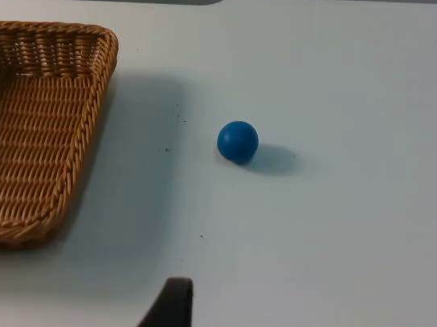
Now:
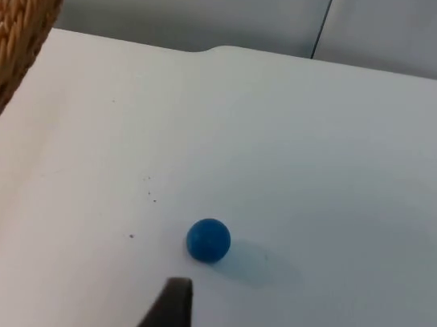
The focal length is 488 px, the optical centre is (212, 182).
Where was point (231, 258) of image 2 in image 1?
[260, 157]
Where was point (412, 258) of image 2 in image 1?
[432, 143]
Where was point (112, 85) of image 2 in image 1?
[133, 37]
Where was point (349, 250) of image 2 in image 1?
[370, 142]
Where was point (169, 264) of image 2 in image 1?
[204, 167]
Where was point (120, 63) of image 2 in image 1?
[138, 20]
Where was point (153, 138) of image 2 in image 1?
[176, 74]
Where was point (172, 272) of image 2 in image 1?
[207, 173]
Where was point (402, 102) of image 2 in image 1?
[406, 24]
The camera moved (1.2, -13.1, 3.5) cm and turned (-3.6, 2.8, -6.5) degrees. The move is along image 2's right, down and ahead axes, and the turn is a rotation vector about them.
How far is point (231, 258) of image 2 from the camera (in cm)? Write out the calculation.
Same point in image 1: (260, 157)
Lens distortion: small
Without the rotation = (260, 157) rotated by (3.6, -2.8, 6.5) degrees = (240, 131)
Disparity in y = 131 − 258 = -127 px
Pixels from centre = 131 − 182 = -51 px
Depth = (focal length × move down − pixels from centre × move ahead) / disparity = (488 × (-13.1) − (-51) × 3.5) / (-127) = (-6392.8 − (-178.5)) / (-127) = -6214.3 / (-127) = 48.9 cm
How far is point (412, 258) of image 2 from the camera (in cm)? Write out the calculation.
Same point in image 1: (432, 143)
Lens distortion: small
Without the rotation = (432, 143) rotated by (3.6, -2.8, 6.5) degrees = (410, 137)
Disparity in y = 137 − 258 = -121 px
Pixels from centre = 137 − 182 = -45 px
Depth = (focal length × move down − pixels from centre × move ahead) / disparity = (488 × (-13.1) − (-45) × 3.5) / (-121) = (-6392.8 − (-157.5)) / (-121) = -6235.3 / (-121) = 51.5 cm
